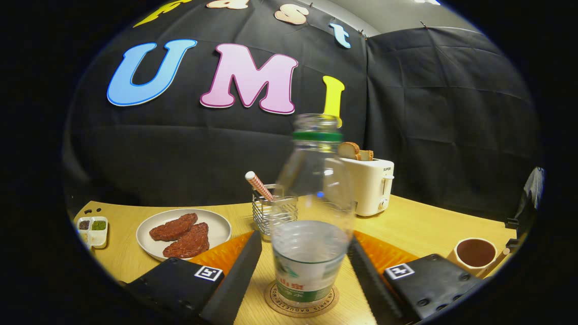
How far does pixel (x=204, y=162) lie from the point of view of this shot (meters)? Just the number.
0.436

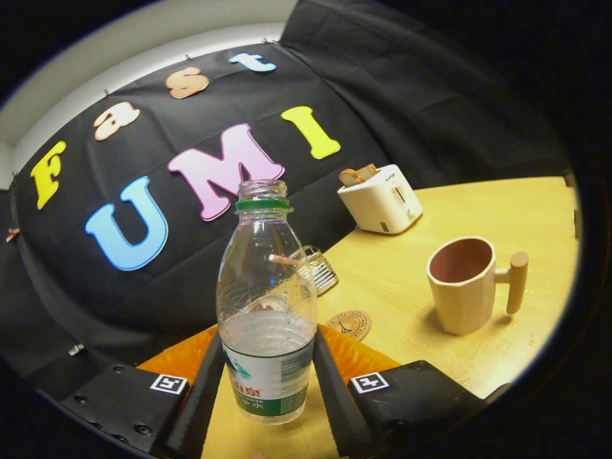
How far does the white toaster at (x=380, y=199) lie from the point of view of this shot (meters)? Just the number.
0.491

